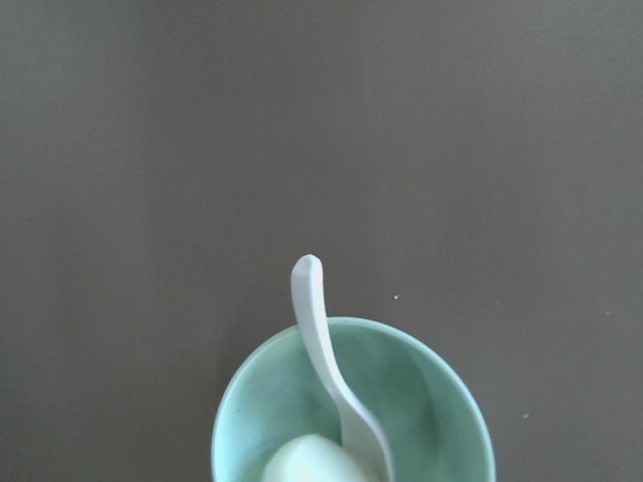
> am i right that pixel [180, 414] is further from camera than the bowl at [442, 403]
Write 1 for yes and 0 for no.
1
> How far is pixel [183, 332] from where the picture was taken?
302mm
> So how far is pixel [622, 417] from the bowl at [442, 403]?
99mm
> From where this photo was taken, how far away is pixel [431, 404]?
230mm
> How far would I have to move to get from pixel [183, 332] to pixel [226, 309] in a straight line?
34mm
